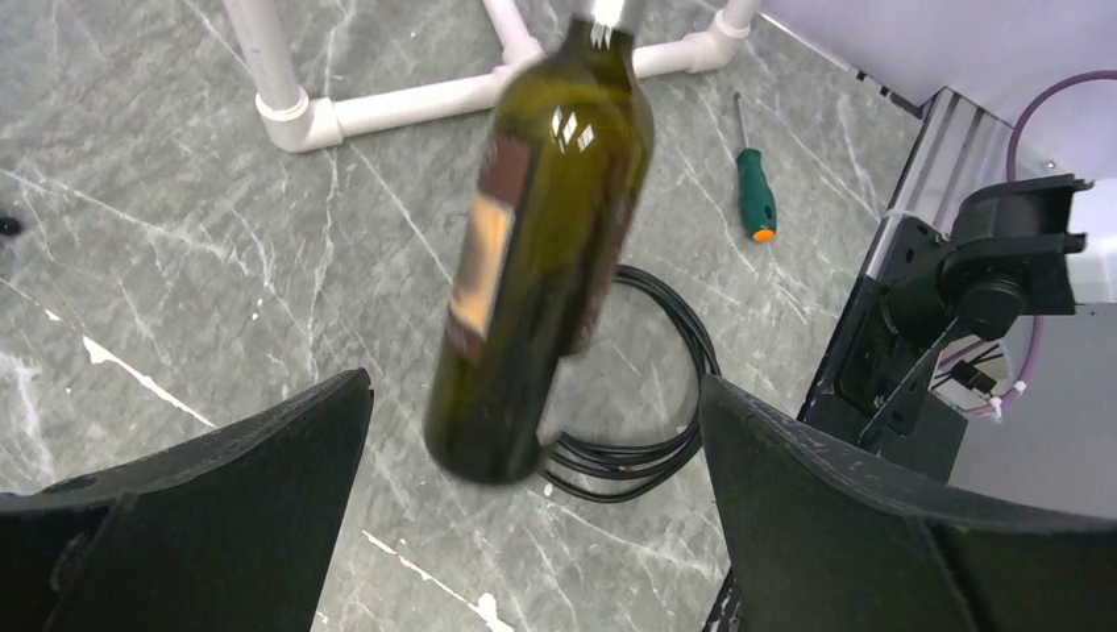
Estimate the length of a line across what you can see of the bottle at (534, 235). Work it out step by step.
Actual span ~ 6.6 cm
Endpoints: (469, 220), (619, 255)
Apparent span = sqrt((619 - 469)**2 + (255 - 220)**2) = 154 px
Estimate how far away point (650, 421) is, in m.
0.41
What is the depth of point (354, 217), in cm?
41.4
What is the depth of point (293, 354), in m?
0.37
